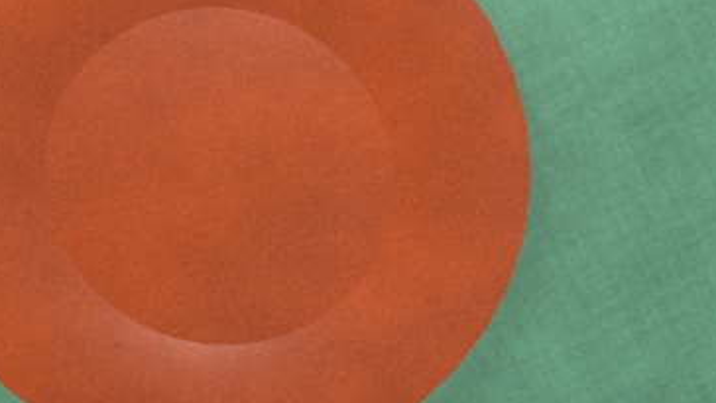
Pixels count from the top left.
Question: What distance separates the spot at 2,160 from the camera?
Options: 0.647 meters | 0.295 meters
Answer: 0.295 meters

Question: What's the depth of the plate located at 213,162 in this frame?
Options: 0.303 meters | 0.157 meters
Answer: 0.303 meters

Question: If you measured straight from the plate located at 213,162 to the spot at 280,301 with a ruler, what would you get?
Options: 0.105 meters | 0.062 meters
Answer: 0.062 meters

